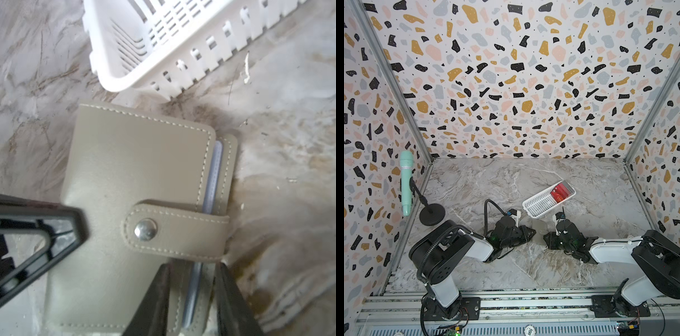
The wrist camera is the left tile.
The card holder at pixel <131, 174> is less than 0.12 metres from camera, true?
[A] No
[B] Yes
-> B
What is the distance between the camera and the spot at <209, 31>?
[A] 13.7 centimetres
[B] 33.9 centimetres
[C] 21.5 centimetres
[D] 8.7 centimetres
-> D
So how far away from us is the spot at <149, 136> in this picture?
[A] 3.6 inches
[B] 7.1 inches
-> A
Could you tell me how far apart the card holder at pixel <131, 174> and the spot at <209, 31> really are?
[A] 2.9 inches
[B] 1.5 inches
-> A
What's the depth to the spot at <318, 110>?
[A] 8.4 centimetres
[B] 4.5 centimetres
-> A
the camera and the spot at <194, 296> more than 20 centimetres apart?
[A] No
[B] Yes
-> A
